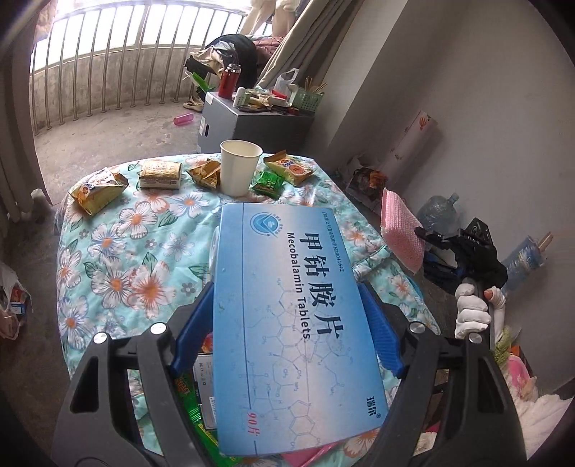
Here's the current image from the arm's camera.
How far back from the lens is pixel (270, 91)?
Answer:
110.4 centimeters.
I want the one farther from the camera, pixel (400, 257) or pixel (298, 367).
Answer:
Pixel (400, 257).
At which pixel can you see the flower-print quilted counter, and how far away, in cm?
Answer:
(119, 251), 23.3 centimeters
